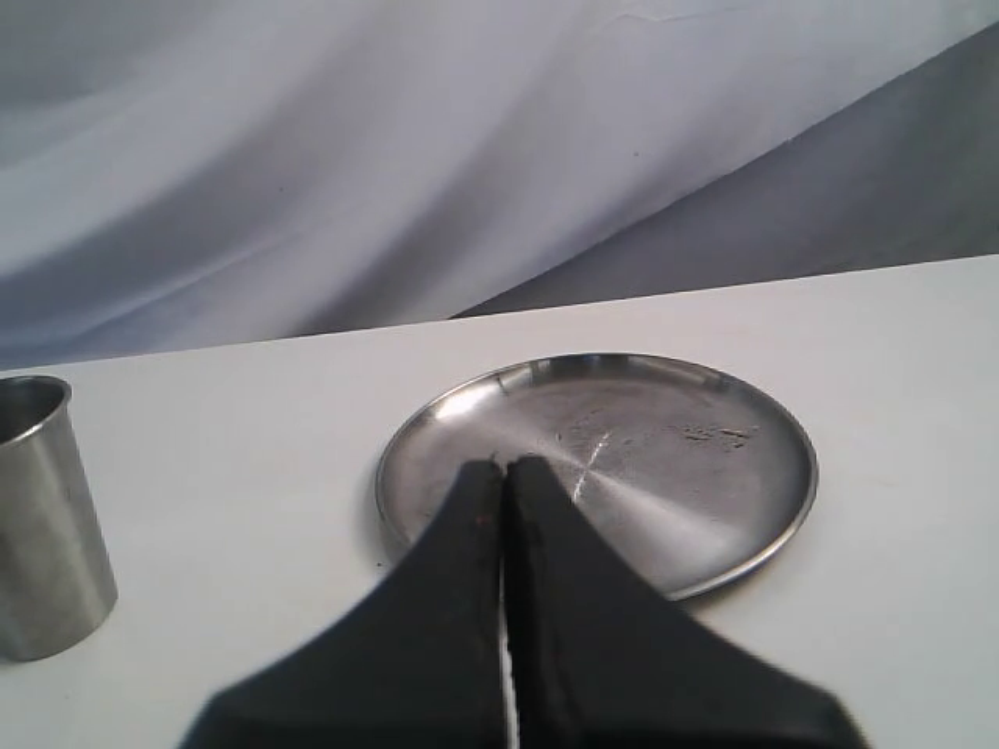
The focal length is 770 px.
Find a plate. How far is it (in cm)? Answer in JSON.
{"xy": [687, 453], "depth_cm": 43.6}
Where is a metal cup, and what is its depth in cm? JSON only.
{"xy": [47, 517], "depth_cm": 34.6}
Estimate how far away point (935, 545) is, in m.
0.369
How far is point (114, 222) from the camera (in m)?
0.807
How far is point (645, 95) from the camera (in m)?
0.860
